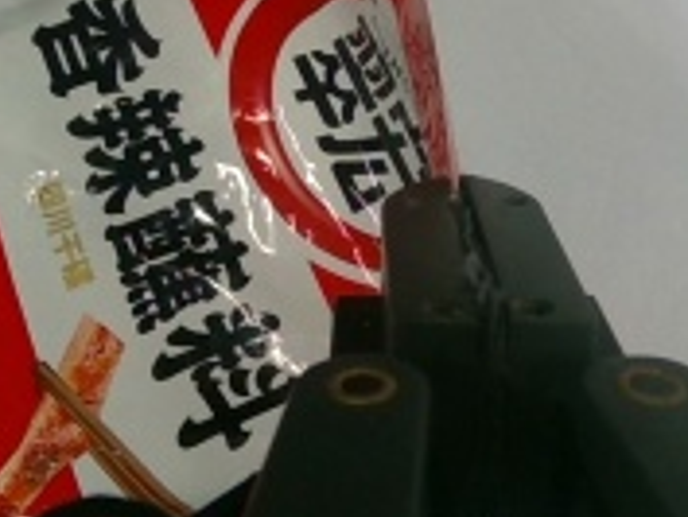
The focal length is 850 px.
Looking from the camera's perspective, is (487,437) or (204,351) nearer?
(487,437)

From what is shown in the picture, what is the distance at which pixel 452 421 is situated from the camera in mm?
83

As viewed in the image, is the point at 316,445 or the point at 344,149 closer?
the point at 316,445

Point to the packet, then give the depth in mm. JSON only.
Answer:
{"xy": [145, 184], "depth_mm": 188}

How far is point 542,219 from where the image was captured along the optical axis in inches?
4.36

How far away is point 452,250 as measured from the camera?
100 mm

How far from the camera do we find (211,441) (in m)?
0.169

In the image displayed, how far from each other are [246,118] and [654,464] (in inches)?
5.57

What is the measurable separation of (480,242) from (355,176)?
0.260 feet

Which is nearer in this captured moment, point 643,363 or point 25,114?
point 643,363

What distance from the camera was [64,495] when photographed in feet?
0.552

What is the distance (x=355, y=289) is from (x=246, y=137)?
0.043m

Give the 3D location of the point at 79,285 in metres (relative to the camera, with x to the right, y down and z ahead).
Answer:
(-0.055, 0.005, 0.181)

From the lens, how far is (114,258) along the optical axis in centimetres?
18.3

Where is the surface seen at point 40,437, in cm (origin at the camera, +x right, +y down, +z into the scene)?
(-5.9, 3.5, 17.2)

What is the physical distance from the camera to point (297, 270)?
0.583ft

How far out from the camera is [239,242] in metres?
0.181
